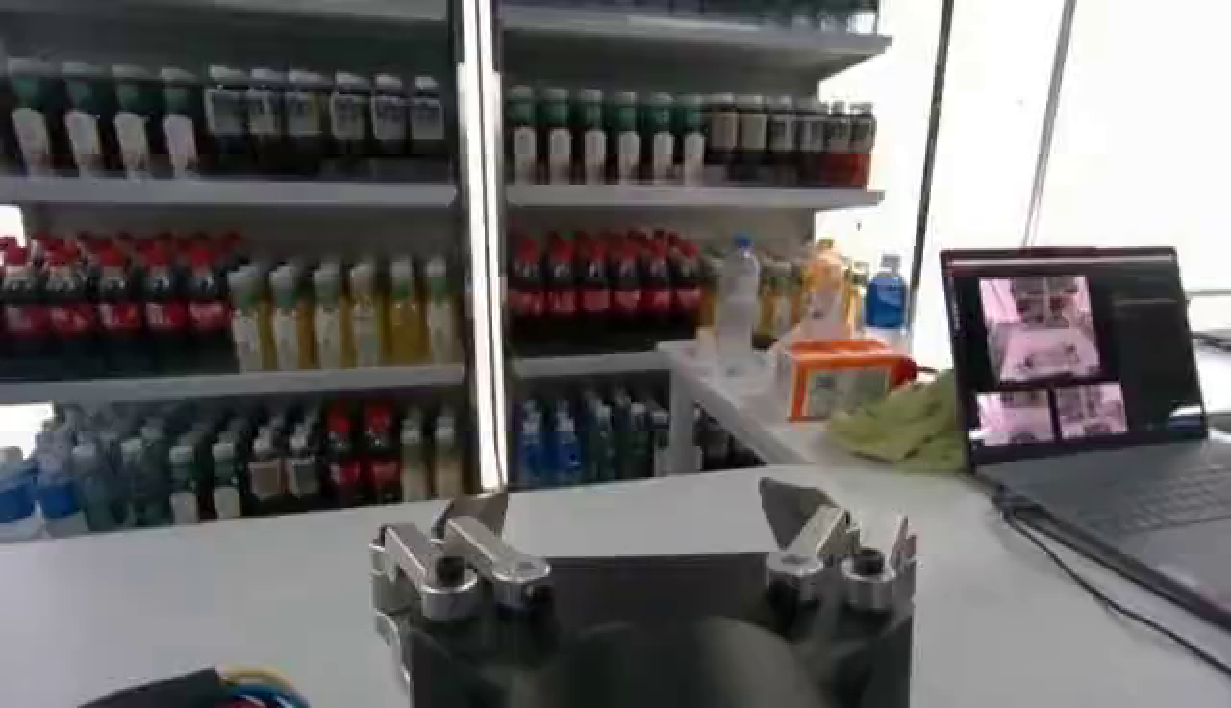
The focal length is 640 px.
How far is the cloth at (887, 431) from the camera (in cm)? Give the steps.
Actual size ~ 13.8 cm
Endpoints: (831, 440), (958, 420)
Size in the image = sqrt((958 - 831)**2 + (440 - 420)**2) = 129 px
Depth = focal length * actual size / size in the image = 640 * 13.8 / 129 = 68.5 cm
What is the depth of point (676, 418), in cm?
127.2
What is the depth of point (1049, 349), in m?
0.716
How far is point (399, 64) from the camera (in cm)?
144.1
